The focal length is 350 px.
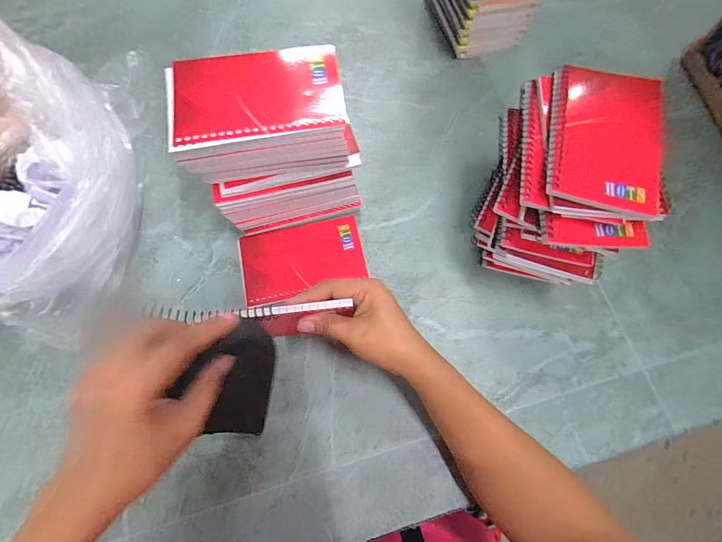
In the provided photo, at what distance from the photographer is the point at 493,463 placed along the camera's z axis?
0.278 metres

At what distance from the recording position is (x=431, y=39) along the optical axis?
489 mm

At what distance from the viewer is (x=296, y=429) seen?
1.091 feet

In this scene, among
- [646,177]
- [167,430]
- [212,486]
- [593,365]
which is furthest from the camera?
[593,365]

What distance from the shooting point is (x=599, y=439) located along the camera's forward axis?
0.334m

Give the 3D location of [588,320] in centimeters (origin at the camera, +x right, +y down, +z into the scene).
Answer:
(23.8, 5.2, 36.5)

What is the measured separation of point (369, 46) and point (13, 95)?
40.3 cm

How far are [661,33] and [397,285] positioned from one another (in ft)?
2.004

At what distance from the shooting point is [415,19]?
498 mm

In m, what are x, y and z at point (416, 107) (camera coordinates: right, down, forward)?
(0.072, -0.214, 0.454)

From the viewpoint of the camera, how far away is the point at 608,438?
335 millimetres

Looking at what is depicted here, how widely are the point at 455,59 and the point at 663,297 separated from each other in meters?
0.391

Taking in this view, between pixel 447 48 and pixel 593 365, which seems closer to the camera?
pixel 593 365

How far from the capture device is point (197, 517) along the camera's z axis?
1.023 ft

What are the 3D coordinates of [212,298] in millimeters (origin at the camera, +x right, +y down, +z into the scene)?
(-157, 29, 366)

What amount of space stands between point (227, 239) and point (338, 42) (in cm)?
32.3

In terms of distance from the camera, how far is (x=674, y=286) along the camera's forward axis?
0.371 m

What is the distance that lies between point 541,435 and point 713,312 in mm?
231

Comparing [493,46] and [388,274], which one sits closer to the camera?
[388,274]

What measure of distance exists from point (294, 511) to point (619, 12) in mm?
819

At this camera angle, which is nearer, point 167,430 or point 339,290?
point 167,430

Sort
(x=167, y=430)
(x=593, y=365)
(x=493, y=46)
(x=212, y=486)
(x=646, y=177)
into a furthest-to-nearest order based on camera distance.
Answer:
(x=493, y=46) > (x=593, y=365) > (x=212, y=486) > (x=646, y=177) > (x=167, y=430)

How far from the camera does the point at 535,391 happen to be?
0.345 meters
